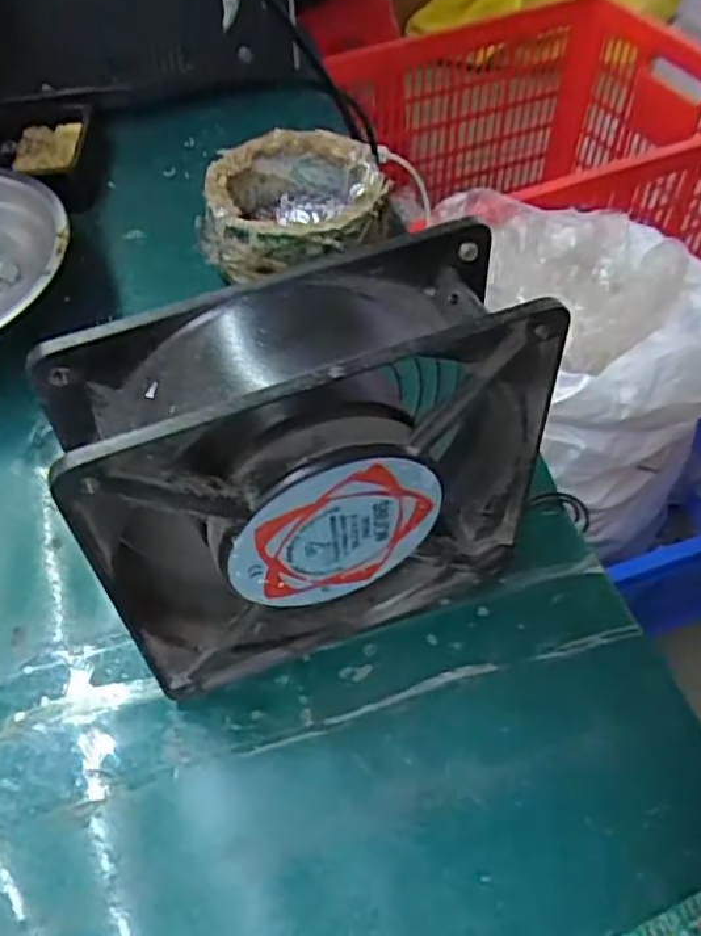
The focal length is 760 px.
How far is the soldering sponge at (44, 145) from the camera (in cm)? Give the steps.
Edges: (15, 152), (81, 145)
Physical span ~ 3.6 cm
Span in pixels = sqrt((81 - 15)**2 + (152 - 145)**2) = 66 px
Depth = focal length * physical span / span in pixels = 760 * 3.6 / 66 = 41.5 cm
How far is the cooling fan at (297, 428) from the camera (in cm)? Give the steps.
Edges: (49, 489), (566, 338)
Physical span ~ 15.1 cm
Span in pixels = sqrt((566 - 49)**2 + (489 - 338)**2) = 539 px
Depth = focal length * physical span / span in pixels = 760 * 15.1 / 539 = 21.3 cm
